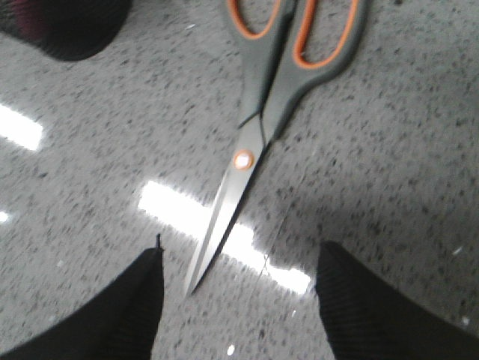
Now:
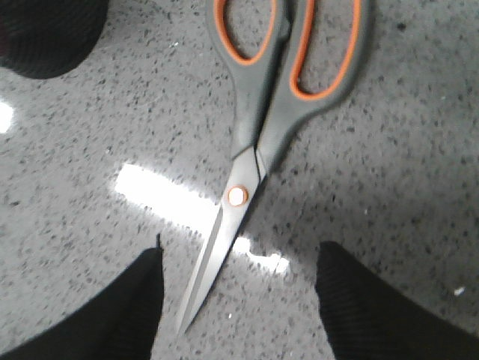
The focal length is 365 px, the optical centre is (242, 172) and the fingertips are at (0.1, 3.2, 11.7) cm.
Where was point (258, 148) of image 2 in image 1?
[263, 116]
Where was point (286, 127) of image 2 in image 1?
[290, 94]
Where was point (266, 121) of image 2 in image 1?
[271, 91]
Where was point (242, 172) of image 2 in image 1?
[249, 138]
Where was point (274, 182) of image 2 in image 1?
[278, 149]
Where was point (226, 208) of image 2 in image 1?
[232, 173]
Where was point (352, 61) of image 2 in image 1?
[352, 29]
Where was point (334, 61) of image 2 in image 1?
[335, 35]
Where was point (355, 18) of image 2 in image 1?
out of view
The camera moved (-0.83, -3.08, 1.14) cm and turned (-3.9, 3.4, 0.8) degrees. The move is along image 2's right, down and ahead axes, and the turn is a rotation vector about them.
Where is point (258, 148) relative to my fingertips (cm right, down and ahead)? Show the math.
Match in image 1: (263, 116)
Lens distortion: small
Without the rotation = (263, 116) rotated by (3.9, -3.4, -0.8) degrees = (240, 90)
Shift in y = 90 - 148 = -58 px
Pixels from centre = 90 - 172 = -82 px
Depth = (focal length * move down - pixels from centre * move ahead) / shift = (365 * (-3.08) - (-82) * 1.14) / (-58) = (-1124.2 - (-93.48)) / (-58) = -1030.72 / (-58) = 17.8 cm
Right of the camera = (x - centre x) * depth / focal length = (258 - 242) * 17.8 / 365 = 0.8 cm
Down from the camera = (y - centre y) * depth / focal length = (148 - 172) * 17.8 / 365 = -1.2 cm
Offset = (right, down, depth) - fingertips = (0.8, -1.2, 17.8) - (0.1, 3.2, 11.7) = (0.7, -4.4, 6.1) cm
Between the fingers? no
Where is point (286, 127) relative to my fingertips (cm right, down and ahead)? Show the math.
Match in image 1: (290, 94)
Lens distortion: small
Without the rotation = (290, 94) rotated by (3.9, -3.4, -0.8) degrees = (267, 68)
Shift in y = 68 - 127 = -59 px
Pixels from centre = 68 - 172 = -104 px
Depth = (focal length * move down - pixels from centre * move ahead) / shift = (365 * (-3.08) - (-104) * 1.14) / (-59) = (-1124.2 - (-118.56)) / (-59) = -1005.64 / (-59) = 17.0 cm
Right of the camera = (x - centre x) * depth / focal length = (286 - 242) * 17.0 / 365 = 2.0 cm
Down from the camera = (y - centre y) * depth / focal length = (127 - 172) * 17.0 / 365 = -2.1 cm
Offset = (right, down, depth) - fingertips = (2.0, -2.1, 17.0) - (0.1, 3.2, 11.7) = (1.9, -5.3, 5.3) cm
Between the fingers? no
